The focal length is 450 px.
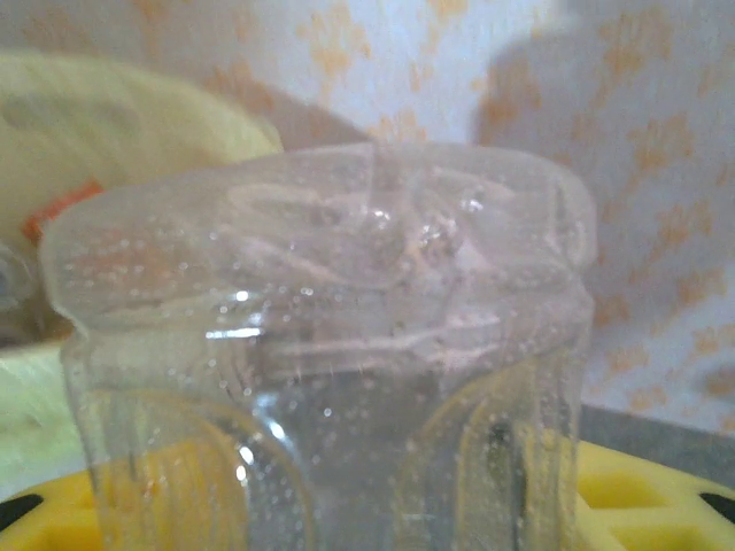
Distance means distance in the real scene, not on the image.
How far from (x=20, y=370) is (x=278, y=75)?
29.5cm

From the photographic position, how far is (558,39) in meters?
0.335

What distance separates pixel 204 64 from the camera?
0.366 metres

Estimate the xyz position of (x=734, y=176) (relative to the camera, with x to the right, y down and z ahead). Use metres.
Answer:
(0.328, -0.088, 0.394)

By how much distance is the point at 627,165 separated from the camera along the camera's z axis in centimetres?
39.5

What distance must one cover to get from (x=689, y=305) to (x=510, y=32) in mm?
366

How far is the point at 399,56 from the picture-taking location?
0.352 meters

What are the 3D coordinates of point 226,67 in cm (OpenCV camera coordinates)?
(-11.0, -17.1, 36.6)

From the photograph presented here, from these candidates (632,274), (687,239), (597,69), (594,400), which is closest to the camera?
(597,69)

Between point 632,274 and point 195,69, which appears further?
point 632,274

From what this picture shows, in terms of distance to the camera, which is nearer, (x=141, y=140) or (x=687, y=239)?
(x=141, y=140)

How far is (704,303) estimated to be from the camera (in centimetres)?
48.9

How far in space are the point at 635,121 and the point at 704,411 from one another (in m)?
0.462

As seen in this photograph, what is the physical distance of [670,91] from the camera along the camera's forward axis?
353 millimetres

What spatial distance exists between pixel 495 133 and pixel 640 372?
388 mm

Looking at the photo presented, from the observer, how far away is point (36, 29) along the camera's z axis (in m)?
0.357

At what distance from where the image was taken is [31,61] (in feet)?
0.989
